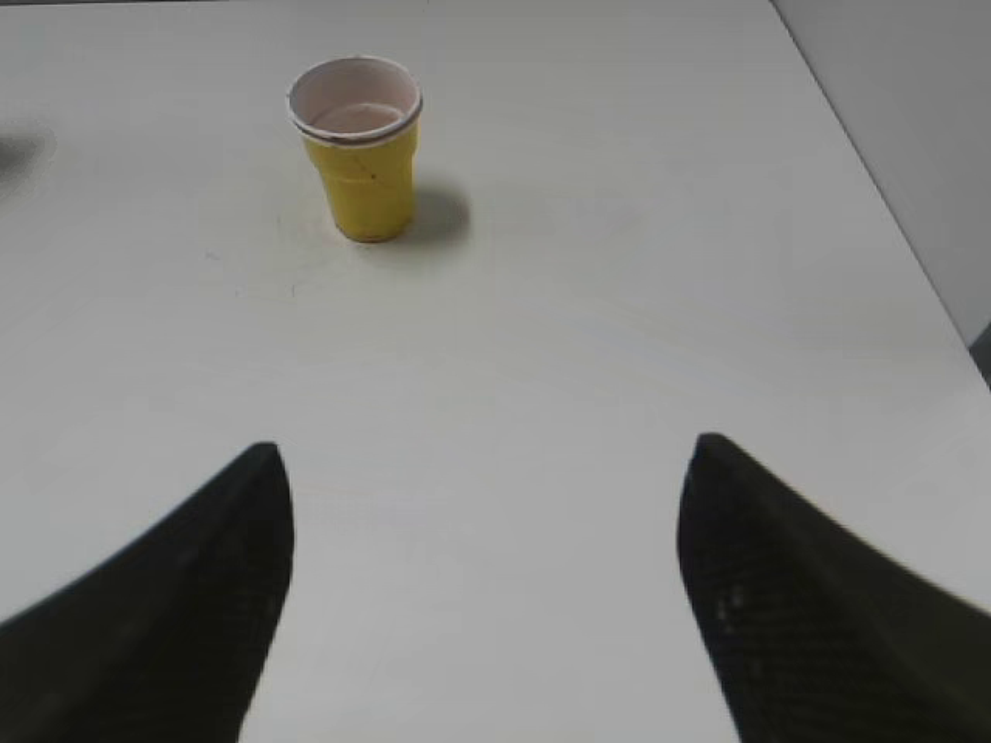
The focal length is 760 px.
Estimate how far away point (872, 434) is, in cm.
37.5
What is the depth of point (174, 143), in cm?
49.5
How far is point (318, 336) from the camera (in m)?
0.40
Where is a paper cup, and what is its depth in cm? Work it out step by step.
Position in the image: (361, 147)
Edges: (336, 59), (407, 227)
Size in pixels = sqrt((407 - 336)^2 + (227 - 59)^2) = 182 px
Real size: about 9.8 cm
Distance from the camera = focal length * real size / size in pixels = 760 * 9.8 / 182 = 40.9 cm
